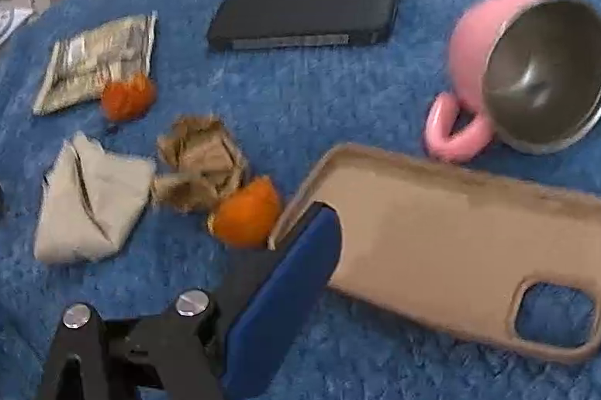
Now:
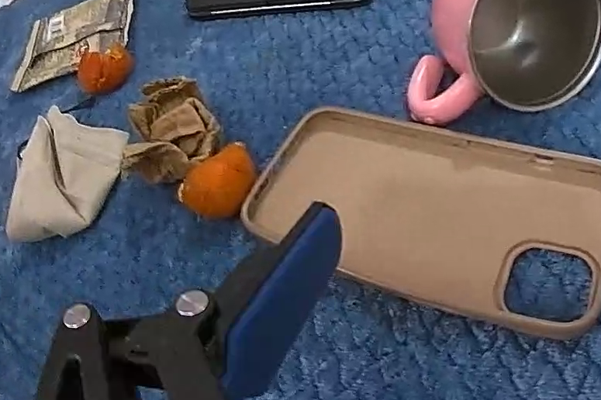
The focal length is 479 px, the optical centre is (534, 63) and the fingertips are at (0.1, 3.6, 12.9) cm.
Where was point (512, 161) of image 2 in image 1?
[524, 198]
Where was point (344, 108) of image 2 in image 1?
[364, 144]
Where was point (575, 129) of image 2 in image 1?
[583, 169]
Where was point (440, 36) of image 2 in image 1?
[455, 76]
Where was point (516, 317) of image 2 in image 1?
[526, 343]
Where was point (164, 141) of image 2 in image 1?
[193, 174]
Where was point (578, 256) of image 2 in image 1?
[584, 288]
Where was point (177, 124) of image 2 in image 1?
[205, 159]
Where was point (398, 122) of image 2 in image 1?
[416, 159]
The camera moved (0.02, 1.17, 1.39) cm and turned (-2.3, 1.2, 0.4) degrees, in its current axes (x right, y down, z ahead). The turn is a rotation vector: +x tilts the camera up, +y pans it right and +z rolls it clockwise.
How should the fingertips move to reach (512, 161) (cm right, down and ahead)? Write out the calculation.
Match in image 1: (524, 198)
Lens distortion: too large to triangulate
Depth ≈ 19.6 cm
Right of the camera = (x - centre x) * depth / focal length = (512 - 534) * 19.6 / 479 = -0.9 cm
Down from the camera = (y - centre y) * depth / focal length = (161 - 63) * 19.6 / 479 = 4.0 cm
Offset = (right, down, depth) - fingertips = (-0.9, 4.0, 19.6) - (0.1, 3.6, 12.9) = (-1.0, 0.4, 6.7) cm
Would the fingertips close on that exact spot? no
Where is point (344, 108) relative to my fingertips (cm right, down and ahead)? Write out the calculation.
Match in image 1: (364, 144)
Lens distortion: too large to triangulate
Depth ≈ 21.3 cm
Right of the camera ≈ -9.0 cm
Down from the camera ≈ 2.1 cm
Offset = (right, down, depth) - fingertips = (-9.0, 2.1, 21.3) - (0.1, 3.6, 12.9) = (-9.1, -1.5, 8.4) cm
Would the fingertips close on that exact spot? no
